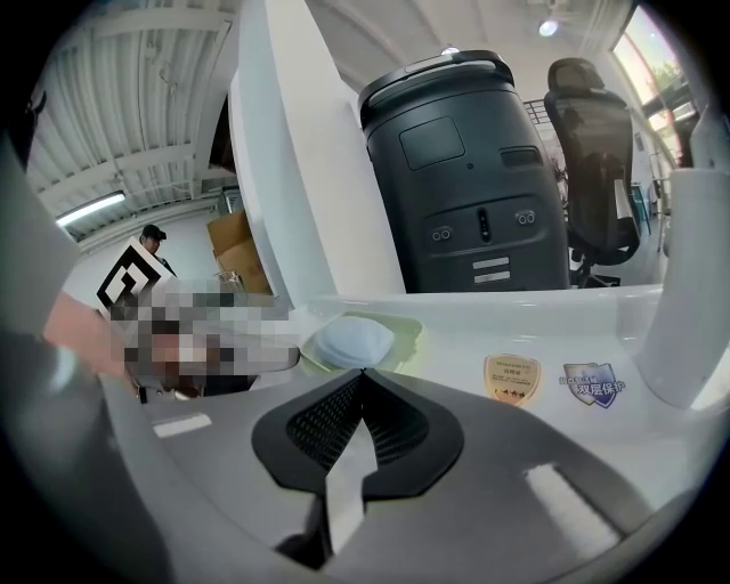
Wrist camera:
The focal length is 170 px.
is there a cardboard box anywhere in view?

Yes, there's a brown cardboard box in the background on the left.

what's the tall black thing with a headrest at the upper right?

an office chair

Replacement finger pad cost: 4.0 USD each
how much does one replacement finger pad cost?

4.0 USD

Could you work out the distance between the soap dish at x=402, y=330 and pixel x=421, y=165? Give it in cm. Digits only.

45.5

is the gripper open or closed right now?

The gripper looks closed, with its fingertips together.

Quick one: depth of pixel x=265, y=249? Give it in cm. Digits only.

107.7

